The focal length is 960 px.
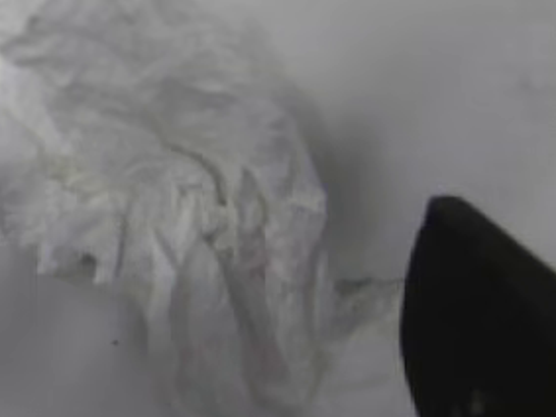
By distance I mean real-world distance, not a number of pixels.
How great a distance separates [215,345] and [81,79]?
0.157 feet

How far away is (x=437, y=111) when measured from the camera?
5.89 inches

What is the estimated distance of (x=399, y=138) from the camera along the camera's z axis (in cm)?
15.1

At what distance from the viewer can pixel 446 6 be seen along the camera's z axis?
0.475 ft

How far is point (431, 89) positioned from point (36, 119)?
0.199 ft

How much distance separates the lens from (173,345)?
0.522 feet

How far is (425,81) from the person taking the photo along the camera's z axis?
14.8 cm

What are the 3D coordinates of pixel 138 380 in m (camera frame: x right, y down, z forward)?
(-0.023, 0.028, 0.161)

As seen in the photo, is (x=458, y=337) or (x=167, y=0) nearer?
(x=458, y=337)

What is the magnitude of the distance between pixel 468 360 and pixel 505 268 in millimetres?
10

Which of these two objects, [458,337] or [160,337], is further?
[160,337]

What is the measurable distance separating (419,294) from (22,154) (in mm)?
66

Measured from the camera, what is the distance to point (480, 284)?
102 millimetres

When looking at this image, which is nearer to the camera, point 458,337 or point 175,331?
point 458,337

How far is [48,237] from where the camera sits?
152 millimetres

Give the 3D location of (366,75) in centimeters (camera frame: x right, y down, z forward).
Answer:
(1.3, -2.0, 14.7)

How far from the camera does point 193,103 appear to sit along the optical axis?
14.7cm

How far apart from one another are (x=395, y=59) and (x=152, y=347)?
0.060m

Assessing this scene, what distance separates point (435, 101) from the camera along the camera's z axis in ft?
0.489

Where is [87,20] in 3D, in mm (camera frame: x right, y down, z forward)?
(-29, -28, 142)
